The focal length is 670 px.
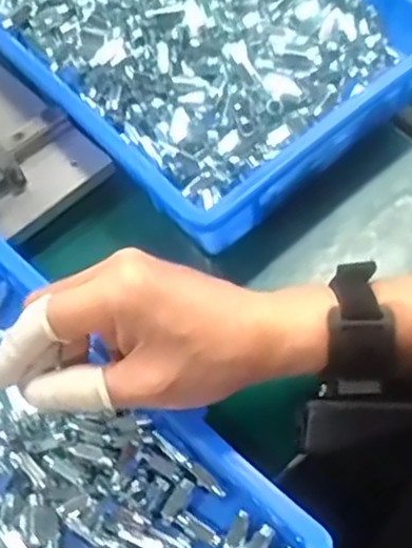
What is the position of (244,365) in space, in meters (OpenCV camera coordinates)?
(0.020, 0.046, 0.332)

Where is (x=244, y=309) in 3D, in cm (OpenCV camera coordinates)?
(2.2, 2.0, 35.5)

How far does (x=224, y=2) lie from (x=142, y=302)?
0.29 m

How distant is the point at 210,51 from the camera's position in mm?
479

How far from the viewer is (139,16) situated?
487 millimetres

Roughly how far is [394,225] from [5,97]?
290mm

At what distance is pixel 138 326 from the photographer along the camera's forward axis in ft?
1.06

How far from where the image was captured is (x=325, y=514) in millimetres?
525

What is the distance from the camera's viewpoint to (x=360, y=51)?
0.49m

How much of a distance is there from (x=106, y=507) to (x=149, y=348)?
0.374ft

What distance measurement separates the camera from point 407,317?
33.5cm

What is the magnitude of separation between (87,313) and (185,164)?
18.3 cm

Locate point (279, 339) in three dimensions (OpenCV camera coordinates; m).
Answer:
(0.038, 0.033, 0.331)

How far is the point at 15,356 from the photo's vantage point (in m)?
0.33

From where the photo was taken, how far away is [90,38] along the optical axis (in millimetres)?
494

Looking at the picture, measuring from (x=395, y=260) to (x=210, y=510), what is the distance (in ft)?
0.68

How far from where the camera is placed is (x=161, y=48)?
48.2cm
